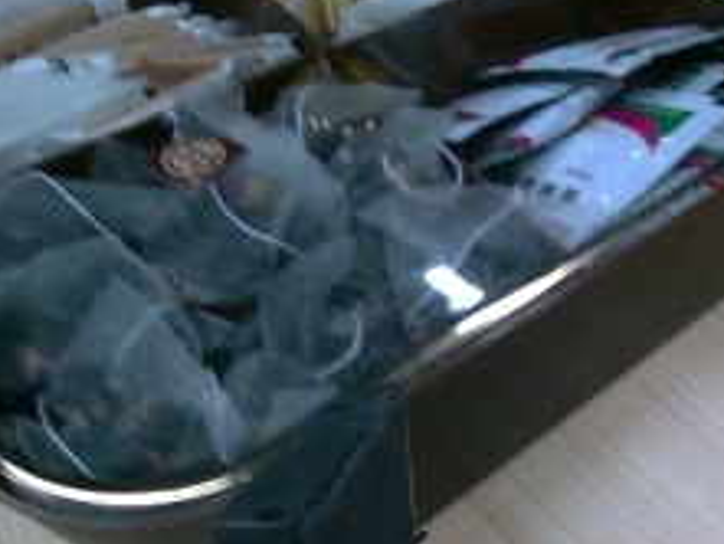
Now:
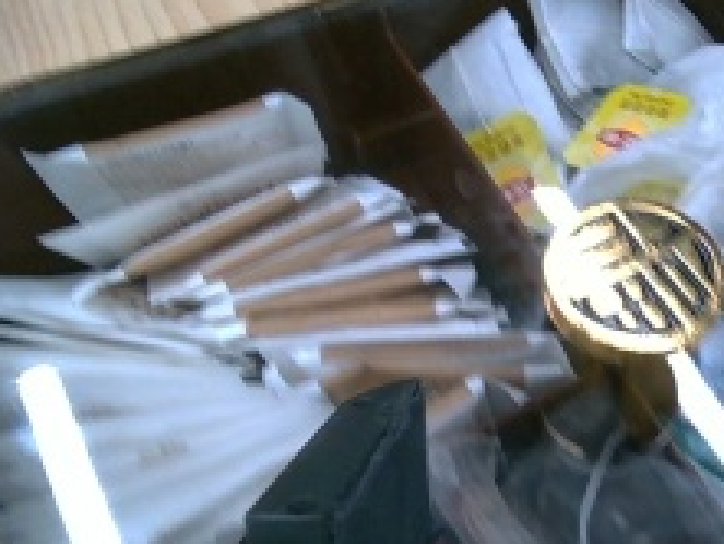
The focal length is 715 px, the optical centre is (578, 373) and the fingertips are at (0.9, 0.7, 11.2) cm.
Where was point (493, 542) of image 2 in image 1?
[237, 127]
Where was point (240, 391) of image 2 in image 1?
[47, 78]
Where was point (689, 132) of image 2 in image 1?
out of view
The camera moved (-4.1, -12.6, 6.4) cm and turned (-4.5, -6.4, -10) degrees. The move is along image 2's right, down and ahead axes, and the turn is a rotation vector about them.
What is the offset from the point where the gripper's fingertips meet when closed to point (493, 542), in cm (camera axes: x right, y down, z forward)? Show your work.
In image 1: (237, 127)
Lens distortion: small
With the camera's turn undone = (237, 127) rotated by (4.5, 6.4, 10) degrees = (372, 26)
Disparity in y = 26 - 542 = -516 px
Pixels from centre = 26 - 373 = -347 px
Depth = (focal length * move down - pixels from centre * move ahead) / disparity = (715 * (-12.6) - (-347) * 6.4) / (-516) = (-9009 - (-2220.8)) / (-516) = -6788.2 / (-516) = 13.2 cm
Right of the camera = (x - centre x) * depth / focal length = (493 - 578) * 13.2 / 715 = -1.6 cm
Down from the camera = (y - centre y) * depth / focal length = (542 - 373) * 13.2 / 715 = 3.1 cm
Offset = (right, down, depth) - fingertips = (-1.6, 3.1, 13.2) - (0.9, 0.7, 11.2) = (-2.5, 2.4, 2.0) cm
Between the fingers? no
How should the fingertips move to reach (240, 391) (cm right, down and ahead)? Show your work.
In image 1: (47, 78)
Lens distortion: small
With the camera's turn undone = (47, 78) rotated by (4.5, 6.4, 10) degrees = (204, -46)
Disparity in y = -46 - 391 = -437 px
Pixels from centre = -46 - 373 = -419 px
Depth = (focal length * move down - pixels from centre * move ahead) / disparity = (715 * (-12.6) - (-419) * 6.4) / (-437) = (-9009 - (-2681.6)) / (-437) = -6327.4 / (-437) = 14.5 cm
Right of the camera = (x - centre x) * depth / focal length = (240 - 578) * 14.5 / 715 = -6.9 cm
Down from the camera = (y - centre y) * depth / focal length = (391 - 373) * 14.5 / 715 = 0.4 cm
Offset = (right, down, depth) - fingertips = (-6.9, 0.4, 14.5) - (0.9, 0.7, 11.2) = (-7.8, -0.3, 3.3) cm
Between the fingers? no
